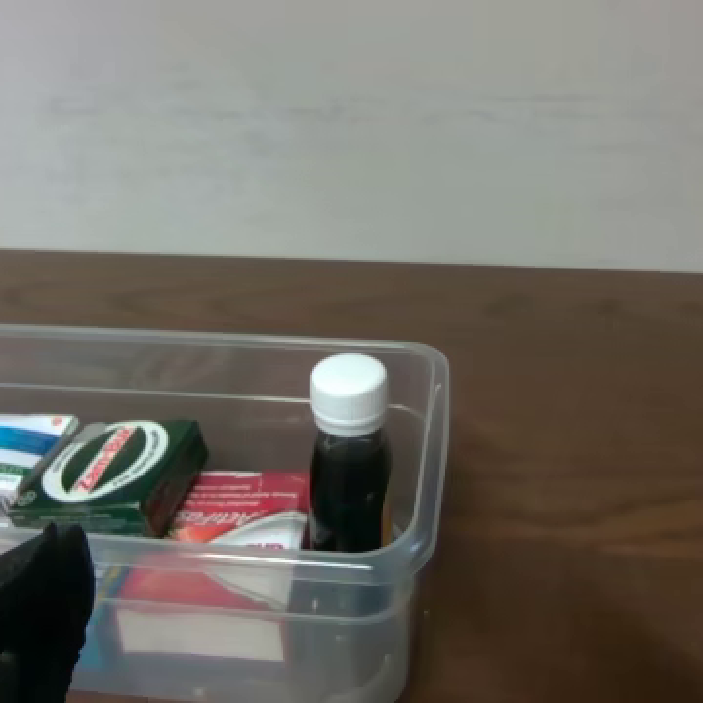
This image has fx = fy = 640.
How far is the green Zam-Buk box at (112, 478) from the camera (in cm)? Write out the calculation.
Real size: about 7.0 cm
Edge pixels: (30, 478), (194, 478)
Apparent size = 194 - 30 = 164 px
Distance from the camera = focal length * real size / apparent size = 640 * 7.0 / 164 = 27.3 cm
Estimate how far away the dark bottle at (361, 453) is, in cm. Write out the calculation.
Real size: about 2.8 cm
Edge pixels: (315, 453), (387, 453)
Apparent size = 387 - 315 = 72 px
Distance from the camera = focal length * real size / apparent size = 640 * 2.8 / 72 = 24.9 cm
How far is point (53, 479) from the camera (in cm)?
27.9
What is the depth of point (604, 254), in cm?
58.5
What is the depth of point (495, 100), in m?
0.525
